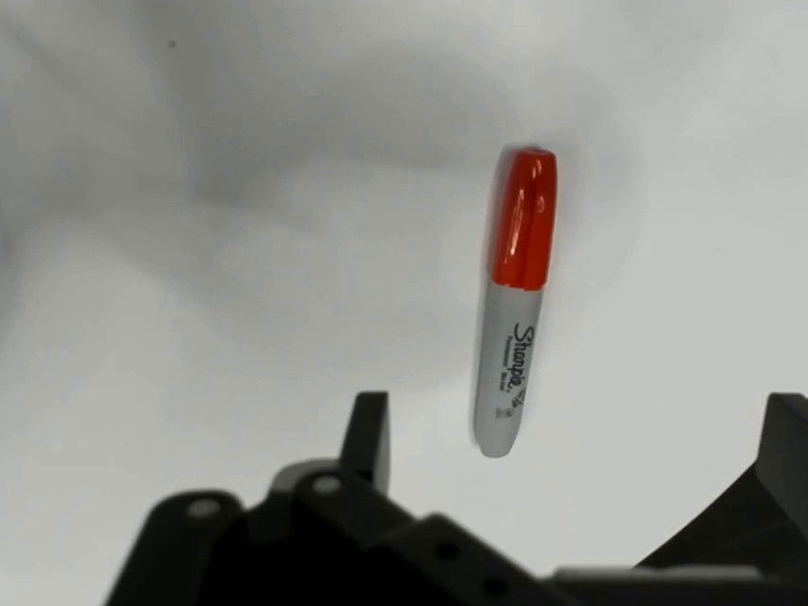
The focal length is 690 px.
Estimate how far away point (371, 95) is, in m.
0.232
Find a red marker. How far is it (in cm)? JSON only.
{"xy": [528, 200], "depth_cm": 24.9}
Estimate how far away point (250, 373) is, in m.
0.271
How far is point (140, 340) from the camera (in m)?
0.253
